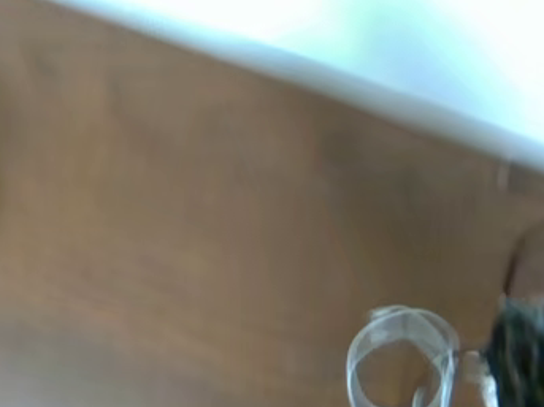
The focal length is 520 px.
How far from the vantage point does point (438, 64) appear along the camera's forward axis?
55.3 cm

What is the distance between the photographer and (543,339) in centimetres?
8.8

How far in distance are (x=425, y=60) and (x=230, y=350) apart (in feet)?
1.169

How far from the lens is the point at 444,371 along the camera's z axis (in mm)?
521

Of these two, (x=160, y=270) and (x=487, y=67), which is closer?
(x=160, y=270)

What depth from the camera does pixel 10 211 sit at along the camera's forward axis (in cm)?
47.6

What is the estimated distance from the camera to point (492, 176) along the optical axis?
0.601 meters

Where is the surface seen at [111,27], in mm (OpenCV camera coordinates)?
(-182, -200, 558)

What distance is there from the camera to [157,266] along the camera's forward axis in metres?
0.491

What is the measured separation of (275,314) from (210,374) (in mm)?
82

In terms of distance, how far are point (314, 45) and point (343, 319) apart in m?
0.295

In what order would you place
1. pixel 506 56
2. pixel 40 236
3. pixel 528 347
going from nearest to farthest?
pixel 528 347 < pixel 40 236 < pixel 506 56

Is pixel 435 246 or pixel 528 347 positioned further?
pixel 435 246

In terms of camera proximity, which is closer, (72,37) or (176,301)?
(176,301)

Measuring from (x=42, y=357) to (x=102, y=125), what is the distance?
9.17 inches

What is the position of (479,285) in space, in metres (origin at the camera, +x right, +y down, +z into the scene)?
(0.210, 0.083, 0.557)

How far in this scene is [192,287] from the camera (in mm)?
493

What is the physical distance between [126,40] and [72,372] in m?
0.353

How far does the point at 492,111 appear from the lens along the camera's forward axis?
1.977 ft

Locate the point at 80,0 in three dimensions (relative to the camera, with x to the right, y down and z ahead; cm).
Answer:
(-22.1, -23.4, 56.0)

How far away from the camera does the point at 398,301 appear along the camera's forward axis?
0.532m

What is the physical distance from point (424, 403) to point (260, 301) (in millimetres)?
178

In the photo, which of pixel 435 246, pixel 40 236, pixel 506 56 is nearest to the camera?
pixel 40 236
